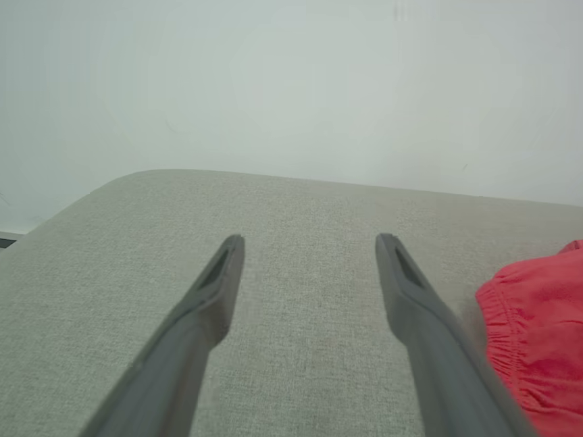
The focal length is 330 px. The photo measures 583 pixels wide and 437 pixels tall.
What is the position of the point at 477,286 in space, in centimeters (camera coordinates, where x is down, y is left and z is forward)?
(6.1, -16.7, 28.4)

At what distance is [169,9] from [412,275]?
0.674 meters

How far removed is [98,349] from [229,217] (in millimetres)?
190

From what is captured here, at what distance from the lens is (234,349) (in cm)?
22.8

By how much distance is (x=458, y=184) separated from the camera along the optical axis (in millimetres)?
659

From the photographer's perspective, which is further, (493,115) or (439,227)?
(493,115)

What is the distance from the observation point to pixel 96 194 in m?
0.451

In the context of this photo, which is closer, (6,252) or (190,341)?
(190,341)

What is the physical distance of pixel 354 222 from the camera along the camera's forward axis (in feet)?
1.224

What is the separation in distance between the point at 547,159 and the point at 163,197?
69.9 cm

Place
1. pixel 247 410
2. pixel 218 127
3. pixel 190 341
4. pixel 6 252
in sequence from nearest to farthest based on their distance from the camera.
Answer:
pixel 190 341 → pixel 247 410 → pixel 6 252 → pixel 218 127

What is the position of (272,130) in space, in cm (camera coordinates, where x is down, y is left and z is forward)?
(-17.4, 3.7, 65.6)

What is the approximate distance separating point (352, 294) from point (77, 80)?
2.294 ft

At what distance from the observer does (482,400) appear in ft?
0.185

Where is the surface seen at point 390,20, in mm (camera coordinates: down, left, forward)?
(-333, -167, 553)

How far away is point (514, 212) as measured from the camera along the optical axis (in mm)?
429

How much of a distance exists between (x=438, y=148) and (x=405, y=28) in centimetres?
22.3

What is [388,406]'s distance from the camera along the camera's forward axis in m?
0.195

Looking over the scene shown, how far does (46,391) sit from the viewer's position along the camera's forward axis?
0.651 ft

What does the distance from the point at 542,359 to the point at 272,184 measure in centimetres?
37.1

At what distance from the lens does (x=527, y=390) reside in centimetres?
17.2

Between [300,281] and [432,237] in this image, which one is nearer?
[300,281]

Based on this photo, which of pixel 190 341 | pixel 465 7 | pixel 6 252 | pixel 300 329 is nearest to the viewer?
pixel 190 341
